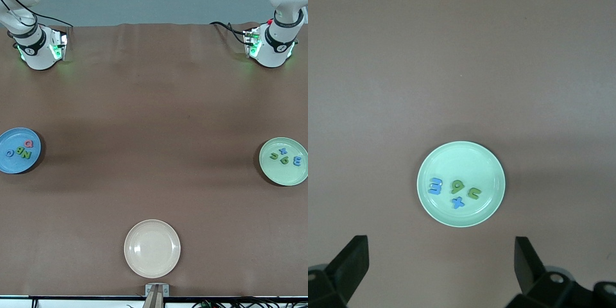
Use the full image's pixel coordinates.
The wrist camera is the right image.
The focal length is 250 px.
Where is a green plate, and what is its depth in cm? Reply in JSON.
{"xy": [490, 167], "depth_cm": 57.9}
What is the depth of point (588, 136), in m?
0.579
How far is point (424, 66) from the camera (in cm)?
55.4
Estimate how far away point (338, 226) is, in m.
0.599
